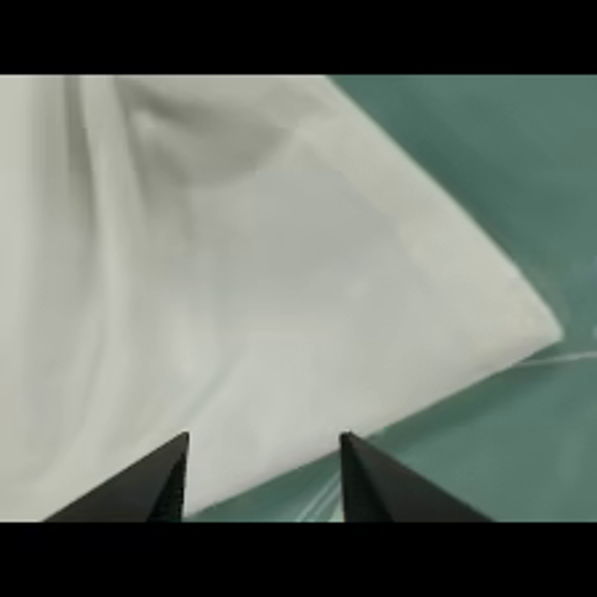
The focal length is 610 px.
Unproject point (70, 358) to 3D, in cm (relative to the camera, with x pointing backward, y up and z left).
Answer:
(-31.1, -1.4, 9.6)

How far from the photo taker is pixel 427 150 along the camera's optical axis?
193 mm

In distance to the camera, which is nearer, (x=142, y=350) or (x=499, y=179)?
(x=499, y=179)

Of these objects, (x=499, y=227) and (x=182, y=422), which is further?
(x=182, y=422)

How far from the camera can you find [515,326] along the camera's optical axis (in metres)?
0.197

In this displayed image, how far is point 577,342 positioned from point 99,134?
196 millimetres

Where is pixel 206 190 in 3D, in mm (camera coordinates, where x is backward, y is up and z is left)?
(-238, 55, 20)

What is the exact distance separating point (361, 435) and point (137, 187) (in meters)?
0.136

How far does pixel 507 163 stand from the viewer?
0.183 meters

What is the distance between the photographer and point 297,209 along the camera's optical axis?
221mm

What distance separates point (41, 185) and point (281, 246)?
0.407 ft

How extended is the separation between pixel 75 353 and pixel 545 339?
0.215 meters

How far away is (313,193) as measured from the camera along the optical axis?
21.6cm

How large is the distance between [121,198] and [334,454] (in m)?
0.139

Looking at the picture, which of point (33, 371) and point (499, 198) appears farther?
point (33, 371)

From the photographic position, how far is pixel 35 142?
273 millimetres

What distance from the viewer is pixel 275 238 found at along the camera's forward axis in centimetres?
23.0

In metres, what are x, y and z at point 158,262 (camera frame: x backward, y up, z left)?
(-0.261, 0.030, 0.043)

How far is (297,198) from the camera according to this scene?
0.722ft

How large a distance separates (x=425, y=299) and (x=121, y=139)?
137mm

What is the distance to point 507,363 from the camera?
0.662ft
